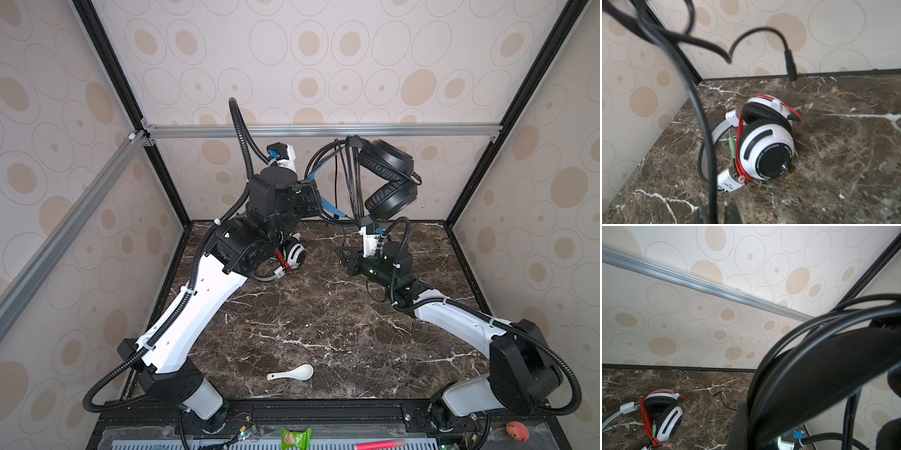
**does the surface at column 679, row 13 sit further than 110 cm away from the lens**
no

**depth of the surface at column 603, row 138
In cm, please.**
about 57.5 cm

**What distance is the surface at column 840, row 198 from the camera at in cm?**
about 32.1 cm

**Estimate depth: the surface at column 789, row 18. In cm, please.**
about 46.5 cm

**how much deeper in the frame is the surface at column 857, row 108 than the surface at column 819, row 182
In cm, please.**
about 5.5 cm

